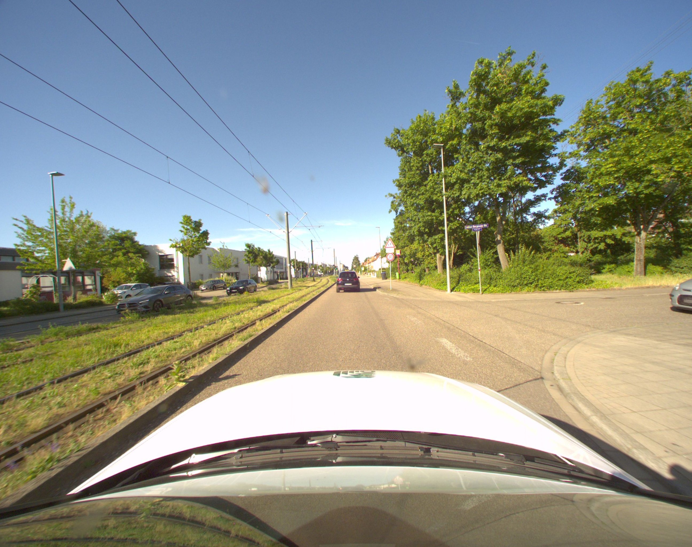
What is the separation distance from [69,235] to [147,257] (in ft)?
87.3

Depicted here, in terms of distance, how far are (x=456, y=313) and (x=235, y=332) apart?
7040mm

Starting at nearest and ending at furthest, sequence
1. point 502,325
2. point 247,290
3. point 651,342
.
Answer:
point 651,342 < point 502,325 < point 247,290

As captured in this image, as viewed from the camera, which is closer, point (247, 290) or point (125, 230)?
point (247, 290)

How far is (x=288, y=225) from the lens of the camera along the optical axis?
24.0 m

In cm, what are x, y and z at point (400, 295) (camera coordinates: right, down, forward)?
(300, 135, 1552)

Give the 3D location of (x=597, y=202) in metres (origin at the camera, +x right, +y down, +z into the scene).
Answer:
(12.65, -3.51, 13.25)

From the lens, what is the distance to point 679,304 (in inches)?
289

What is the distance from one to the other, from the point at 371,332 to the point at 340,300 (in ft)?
25.5

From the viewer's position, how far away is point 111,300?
63.2ft

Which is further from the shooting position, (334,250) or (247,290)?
(334,250)

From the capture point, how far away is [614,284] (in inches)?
542

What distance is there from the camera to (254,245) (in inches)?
1485

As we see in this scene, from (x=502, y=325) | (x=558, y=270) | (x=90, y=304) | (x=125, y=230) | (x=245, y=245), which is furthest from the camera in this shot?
(x=125, y=230)

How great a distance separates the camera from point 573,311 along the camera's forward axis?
329 inches

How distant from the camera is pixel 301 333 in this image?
6.74 m

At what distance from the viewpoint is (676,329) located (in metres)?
5.51

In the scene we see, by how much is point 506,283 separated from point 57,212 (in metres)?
28.7

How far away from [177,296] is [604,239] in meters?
52.8

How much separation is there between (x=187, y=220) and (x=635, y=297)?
2859cm

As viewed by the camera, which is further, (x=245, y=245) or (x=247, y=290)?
(x=245, y=245)

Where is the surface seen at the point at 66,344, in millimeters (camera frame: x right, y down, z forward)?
(-7034, 1781, 6414)

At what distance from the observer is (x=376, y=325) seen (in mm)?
7523
